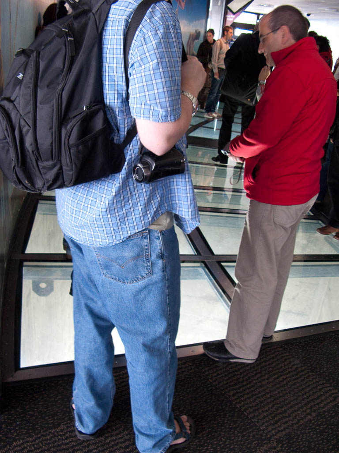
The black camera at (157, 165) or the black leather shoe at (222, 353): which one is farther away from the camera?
black leather shoe
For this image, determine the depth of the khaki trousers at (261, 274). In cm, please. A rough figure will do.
292
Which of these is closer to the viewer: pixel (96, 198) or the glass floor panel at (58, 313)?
pixel (96, 198)
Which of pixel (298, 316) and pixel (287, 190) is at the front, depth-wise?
pixel (287, 190)
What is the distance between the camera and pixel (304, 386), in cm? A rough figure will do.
297
